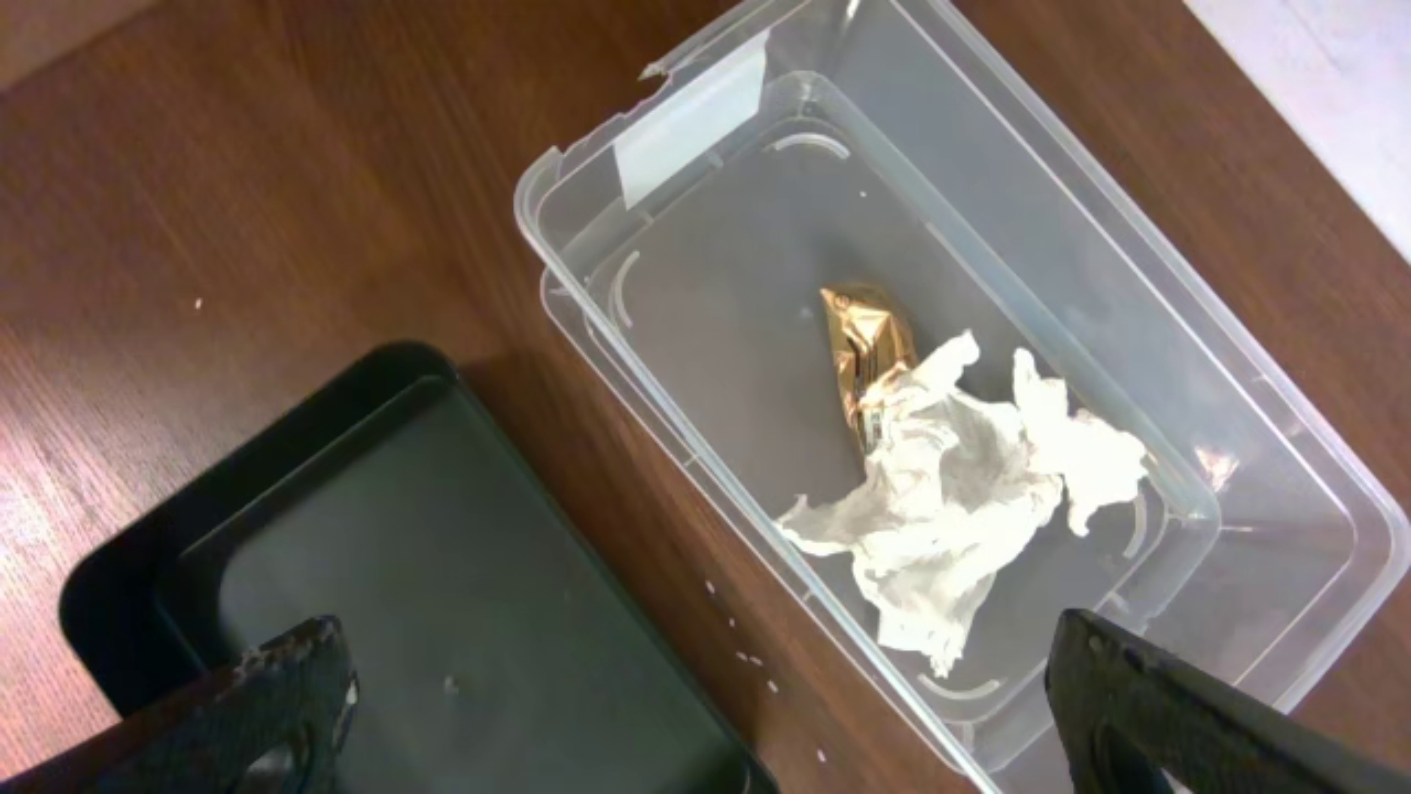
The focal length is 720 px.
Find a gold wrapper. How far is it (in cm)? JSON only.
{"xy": [869, 331], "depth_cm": 33.3}
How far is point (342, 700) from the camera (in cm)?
9.3
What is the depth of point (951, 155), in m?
0.338
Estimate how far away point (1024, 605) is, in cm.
35.0
